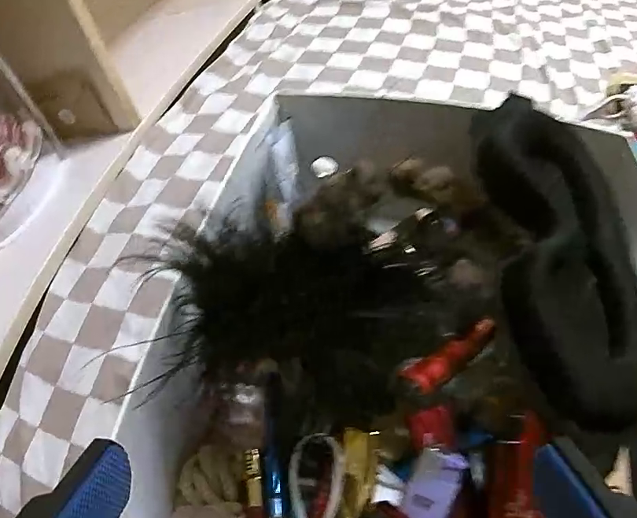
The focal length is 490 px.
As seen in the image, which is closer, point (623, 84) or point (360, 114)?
point (360, 114)

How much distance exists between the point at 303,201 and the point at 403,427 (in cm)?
16.7

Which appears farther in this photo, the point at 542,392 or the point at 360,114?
the point at 360,114

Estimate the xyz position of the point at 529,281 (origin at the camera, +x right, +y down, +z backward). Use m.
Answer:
(0.087, 0.008, -0.186)

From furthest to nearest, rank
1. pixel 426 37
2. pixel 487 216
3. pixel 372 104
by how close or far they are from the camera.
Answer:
pixel 426 37, pixel 372 104, pixel 487 216

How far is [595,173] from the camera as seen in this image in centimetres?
25.1

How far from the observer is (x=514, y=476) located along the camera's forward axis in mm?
167

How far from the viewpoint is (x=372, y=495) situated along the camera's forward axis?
0.204 m

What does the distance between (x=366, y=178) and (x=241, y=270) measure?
0.590 ft

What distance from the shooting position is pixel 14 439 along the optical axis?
0.303 meters

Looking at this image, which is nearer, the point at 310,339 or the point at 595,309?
the point at 310,339

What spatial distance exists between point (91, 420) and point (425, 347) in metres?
0.238

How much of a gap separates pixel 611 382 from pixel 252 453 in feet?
0.572

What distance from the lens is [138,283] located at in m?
0.377

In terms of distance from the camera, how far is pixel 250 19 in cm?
67.4

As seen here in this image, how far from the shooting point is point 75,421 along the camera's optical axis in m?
0.305

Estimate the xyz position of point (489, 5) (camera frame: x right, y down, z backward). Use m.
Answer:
(0.262, -0.402, -0.651)

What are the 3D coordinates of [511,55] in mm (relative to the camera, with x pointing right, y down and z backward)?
(247, -270, -555)

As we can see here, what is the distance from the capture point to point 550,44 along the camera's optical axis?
1.867 ft

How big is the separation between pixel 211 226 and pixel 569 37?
615mm

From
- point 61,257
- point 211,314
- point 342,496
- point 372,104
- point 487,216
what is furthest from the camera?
point 61,257

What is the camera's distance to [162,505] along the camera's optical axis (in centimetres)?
20.7

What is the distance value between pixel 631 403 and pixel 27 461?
0.385 metres
